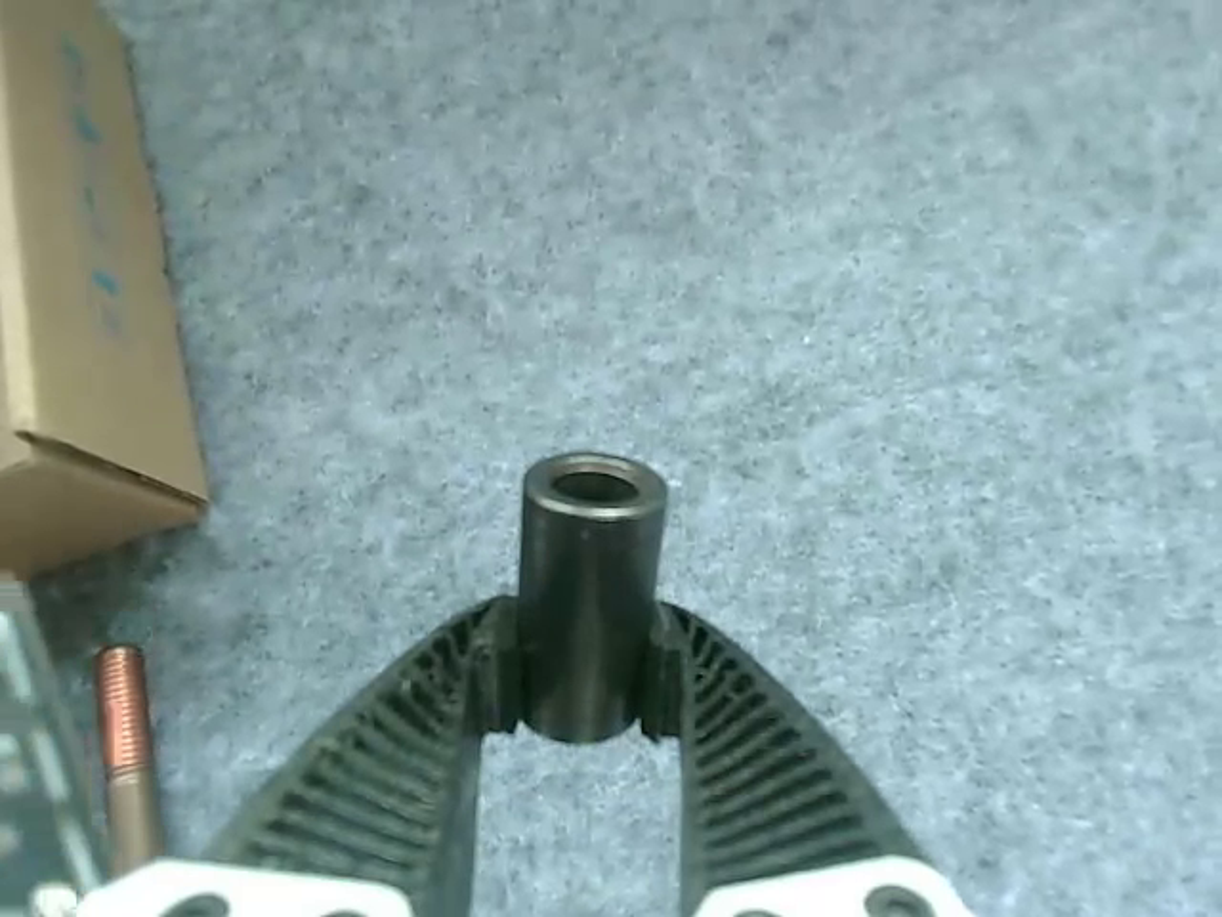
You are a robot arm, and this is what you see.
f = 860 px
30 mm wide hole, the black cylindrical metal sleeve pass or not
A. Yes
B. No
Answer: A
Need the closer of the black cylindrical metal sleeve and the cardboard box to the camera.
A. the black cylindrical metal sleeve
B. the cardboard box
Answer: A
How far does the black cylindrical metal sleeve extend at its longest?
A. 137 mm
B. 73 mm
C. 38 mm
D. 259 mm
Answer: C
